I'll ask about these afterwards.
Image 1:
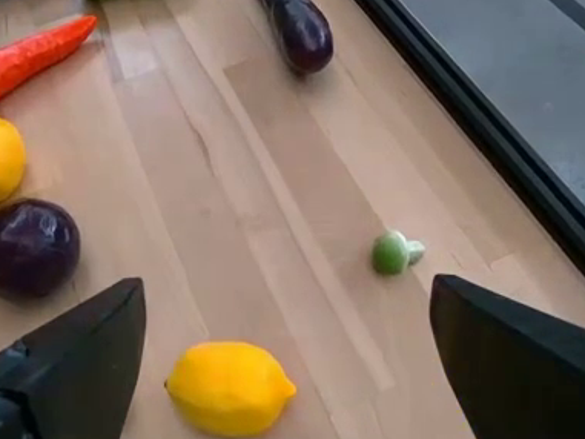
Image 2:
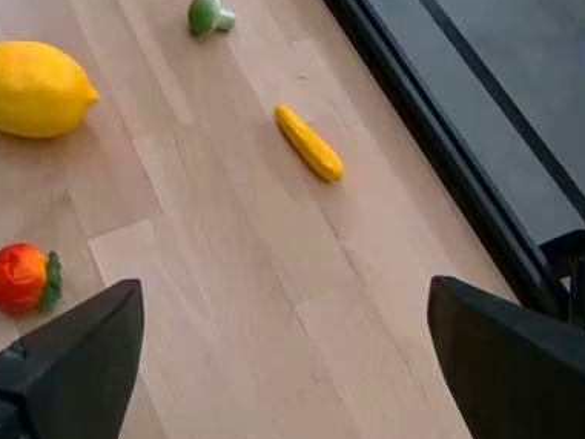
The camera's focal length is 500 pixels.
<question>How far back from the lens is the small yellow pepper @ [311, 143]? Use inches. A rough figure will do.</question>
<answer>13 inches</answer>
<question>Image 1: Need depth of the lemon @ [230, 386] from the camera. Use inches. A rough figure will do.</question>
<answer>10 inches</answer>
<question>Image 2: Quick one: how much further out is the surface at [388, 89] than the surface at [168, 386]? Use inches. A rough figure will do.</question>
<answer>5 inches</answer>
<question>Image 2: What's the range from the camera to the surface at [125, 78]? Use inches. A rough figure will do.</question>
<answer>12 inches</answer>
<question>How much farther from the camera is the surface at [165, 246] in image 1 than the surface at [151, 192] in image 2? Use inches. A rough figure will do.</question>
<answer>2 inches</answer>
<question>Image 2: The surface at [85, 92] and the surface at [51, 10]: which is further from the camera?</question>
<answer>the surface at [51, 10]</answer>
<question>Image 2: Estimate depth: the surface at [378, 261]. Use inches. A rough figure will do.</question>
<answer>13 inches</answer>
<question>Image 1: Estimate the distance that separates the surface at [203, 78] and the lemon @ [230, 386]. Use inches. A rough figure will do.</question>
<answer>11 inches</answer>
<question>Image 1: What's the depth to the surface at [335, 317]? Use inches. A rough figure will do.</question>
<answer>13 inches</answer>
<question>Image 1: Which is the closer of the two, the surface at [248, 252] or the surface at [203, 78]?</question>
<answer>the surface at [248, 252]</answer>
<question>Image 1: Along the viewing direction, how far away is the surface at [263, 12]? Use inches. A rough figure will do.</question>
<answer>19 inches</answer>
